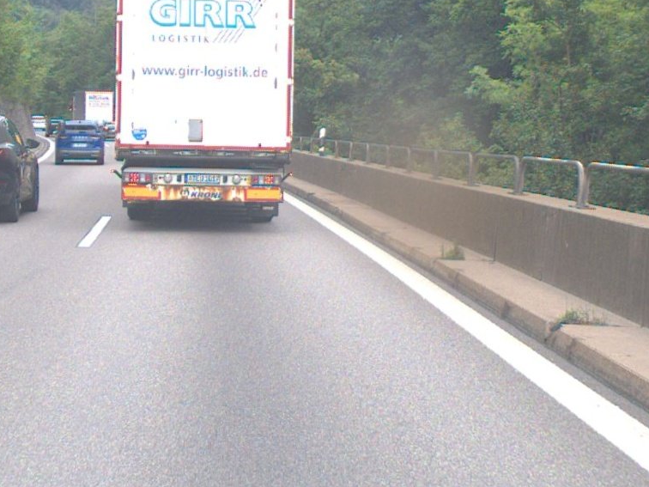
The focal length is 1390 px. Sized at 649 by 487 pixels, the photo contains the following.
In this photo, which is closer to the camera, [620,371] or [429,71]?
[620,371]

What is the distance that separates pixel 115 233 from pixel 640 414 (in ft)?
42.1

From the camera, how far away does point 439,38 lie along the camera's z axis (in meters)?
53.8

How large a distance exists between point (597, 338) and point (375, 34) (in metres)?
53.6

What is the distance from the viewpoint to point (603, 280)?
37.7 ft

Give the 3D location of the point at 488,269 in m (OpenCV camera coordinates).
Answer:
(1.65, 0.24, 14.08)

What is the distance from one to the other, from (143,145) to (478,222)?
202 inches

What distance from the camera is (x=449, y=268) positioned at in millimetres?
14524

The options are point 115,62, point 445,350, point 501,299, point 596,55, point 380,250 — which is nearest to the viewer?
point 445,350

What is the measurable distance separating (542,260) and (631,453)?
6.68m

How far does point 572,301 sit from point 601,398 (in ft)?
10.9

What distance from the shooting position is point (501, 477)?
642cm

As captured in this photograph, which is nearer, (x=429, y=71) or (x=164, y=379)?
(x=164, y=379)

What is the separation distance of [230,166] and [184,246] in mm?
5192

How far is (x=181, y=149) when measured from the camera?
19178 millimetres

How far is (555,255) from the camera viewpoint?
513 inches

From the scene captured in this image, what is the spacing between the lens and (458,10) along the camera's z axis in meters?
51.6

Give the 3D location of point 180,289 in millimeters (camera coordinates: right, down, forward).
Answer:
(-1351, 415, 13024)

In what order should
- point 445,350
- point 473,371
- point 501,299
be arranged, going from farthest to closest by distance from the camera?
point 501,299 → point 445,350 → point 473,371

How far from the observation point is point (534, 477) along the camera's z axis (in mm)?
6556

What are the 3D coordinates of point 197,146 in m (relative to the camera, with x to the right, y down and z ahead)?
(-1.77, -1.29, 19.25)

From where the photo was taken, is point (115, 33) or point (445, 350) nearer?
point (445, 350)

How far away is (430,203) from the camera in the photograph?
65.1 ft
